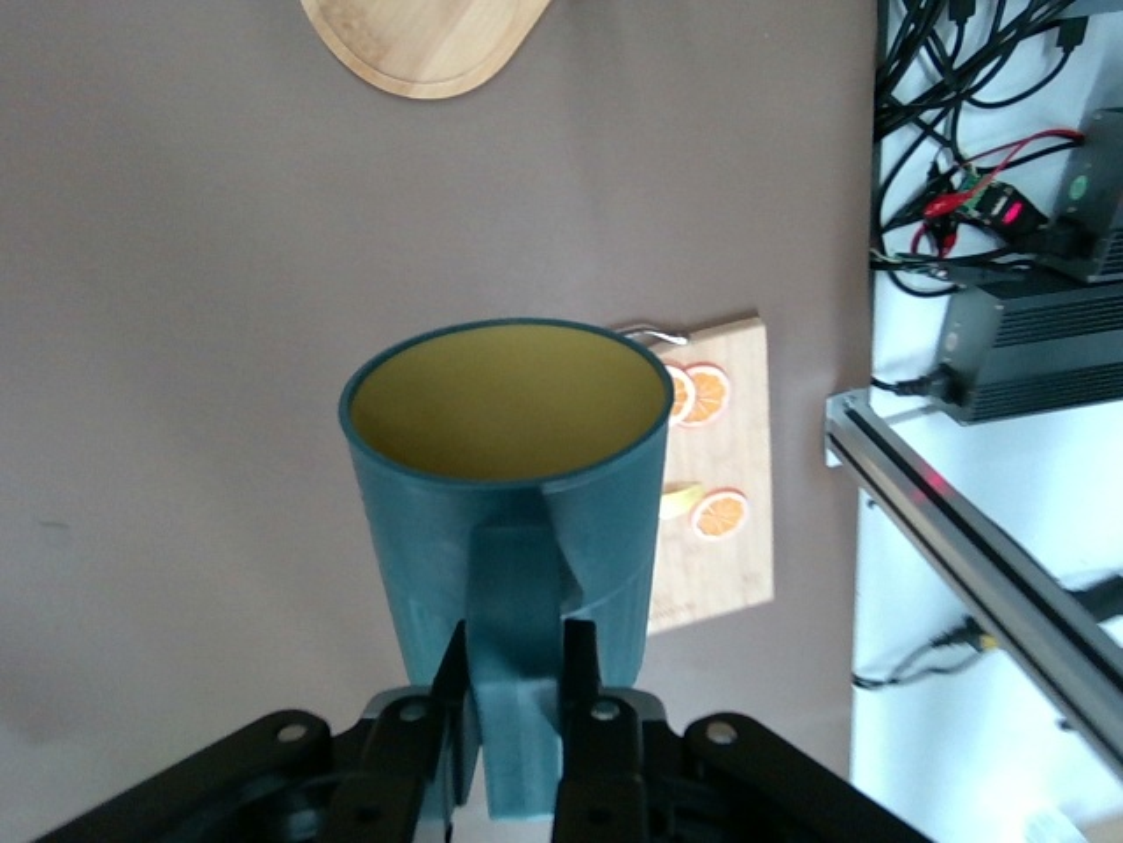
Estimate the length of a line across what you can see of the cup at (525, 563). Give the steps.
Real size ≈ 6.9 cm
Edge pixels: (387, 600), (655, 529)
Size in pixels = √((655 - 387)² + (600 - 529)²) = 277 px
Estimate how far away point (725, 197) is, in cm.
49.2
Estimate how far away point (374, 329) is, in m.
0.498
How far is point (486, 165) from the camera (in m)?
0.450
